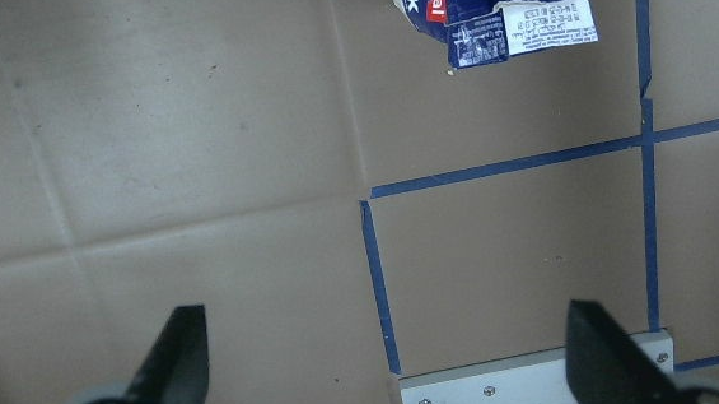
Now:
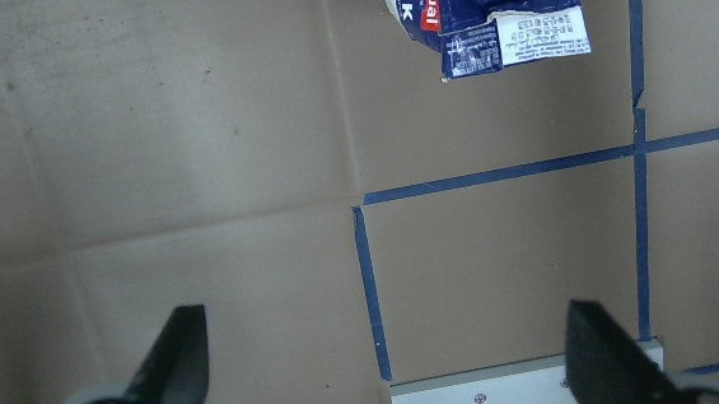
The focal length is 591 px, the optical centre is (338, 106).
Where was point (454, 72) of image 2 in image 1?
[461, 62]
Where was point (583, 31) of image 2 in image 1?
[590, 19]
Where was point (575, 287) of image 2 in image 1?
[585, 279]
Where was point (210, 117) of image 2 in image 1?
[217, 113]
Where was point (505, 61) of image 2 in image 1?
[512, 51]
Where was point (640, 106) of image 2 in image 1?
[648, 96]
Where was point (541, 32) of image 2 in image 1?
[548, 21]
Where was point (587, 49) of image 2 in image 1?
[594, 37]
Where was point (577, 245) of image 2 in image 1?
[585, 236]
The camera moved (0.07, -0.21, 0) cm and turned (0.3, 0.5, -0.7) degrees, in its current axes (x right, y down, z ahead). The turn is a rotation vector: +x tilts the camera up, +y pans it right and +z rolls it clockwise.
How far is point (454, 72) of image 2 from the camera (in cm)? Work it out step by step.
In image 1: (461, 62)
Lens distortion: small
Corrected for the turn = (461, 62) rotated by (-0.3, -0.5, 0.7) degrees = (456, 67)
Disparity in y = 67 - 72 = -5 px, too small to triangulate
Depth ≈ 26.3 cm
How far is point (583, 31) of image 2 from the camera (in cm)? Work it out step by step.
In image 1: (590, 19)
Lens distortion: small
Corrected for the turn = (590, 19) rotated by (-0.3, -0.5, 0.7) degrees = (585, 26)
Disparity in y = 26 - 31 = -5 px, too small to triangulate
Depth ≈ 25.4 cm
